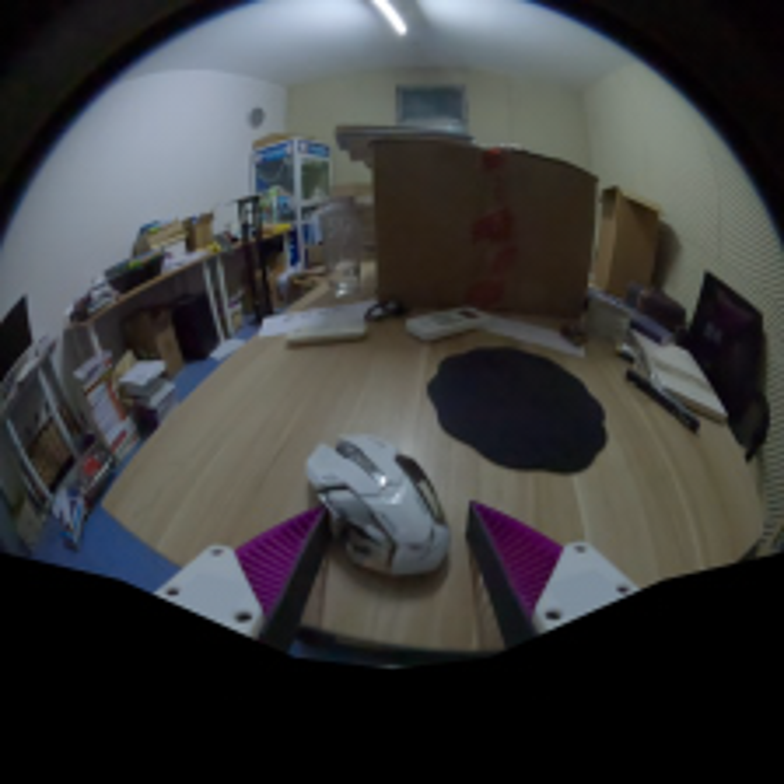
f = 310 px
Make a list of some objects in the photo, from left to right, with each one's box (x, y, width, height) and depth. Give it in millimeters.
1. cardboard box: [122, 308, 60, 70]; 1527 mm
2. cardboard box: [186, 214, 28, 38]; 1852 mm
3. white computer mouse: [308, 434, 144, 140]; 158 mm
4. clear plastic bottle: [318, 196, 46, 102]; 546 mm
5. cardboard box: [374, 140, 221, 178]; 444 mm
6. white calculator: [406, 308, 80, 32]; 441 mm
7. black mouse pad: [427, 350, 179, 122]; 300 mm

